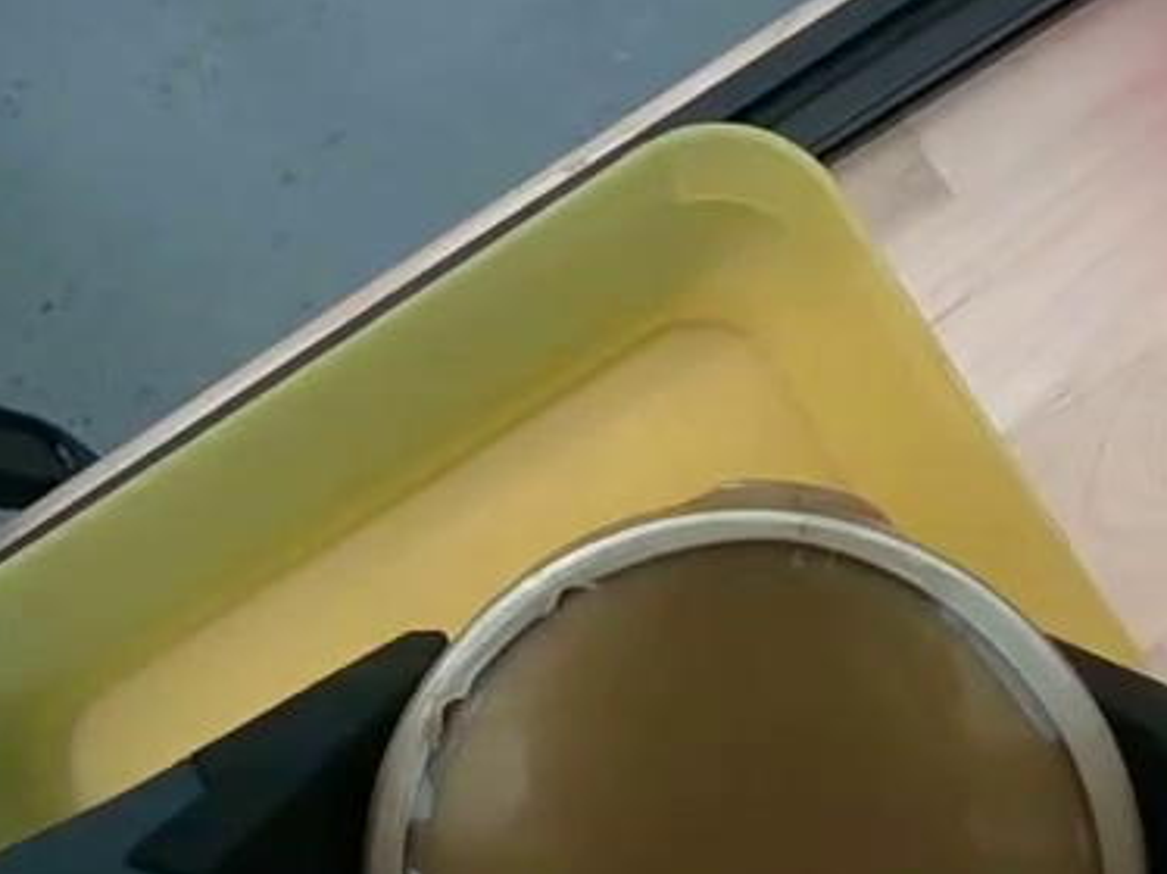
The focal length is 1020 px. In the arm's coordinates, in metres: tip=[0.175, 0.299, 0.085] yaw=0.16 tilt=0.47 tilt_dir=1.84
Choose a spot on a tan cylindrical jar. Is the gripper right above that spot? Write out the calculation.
Tan cylindrical jar: pixel (762, 803)
Spot straight below the gripper: (723, 692)
Error right in the image ≈ 0.002 m
Error up in the image ≈ -0.006 m
Image right, in the arm's axes = (cos(yaw), sin(yaw)) = (cos(0.16), sin(0.16)) = (0.987, 0.159)
Image up, in the arm's axes = (-sin(yaw), cos(yaw)) = (-0.159, 0.987)
Move = error right × image right + error up × image up = 0.002 × (0.987, 0.159) + (-0.006) × (-0.159, 0.987) = (0.003, -0.006) m
New position = tip + move = (0.175, 0.299) + (0.003, -0.006) = (0.178, 0.293) m
Distance to move = √(0.003² + (-0.006)²) = 0.007 m
Lined up (within 0.02 m)? 0.007 < 0.02, so yes
